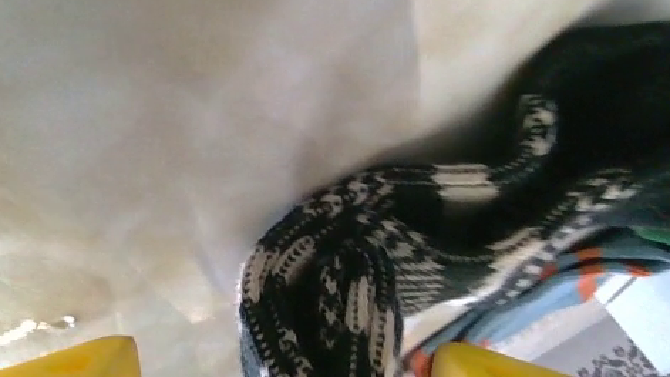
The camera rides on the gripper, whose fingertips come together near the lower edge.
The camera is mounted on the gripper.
Q: Please state the horizontal and vertical adjustment that aligns the gripper's axis with the tight coil at 325,336.
A: Roughly 0.007 metres right and 0.005 metres up.
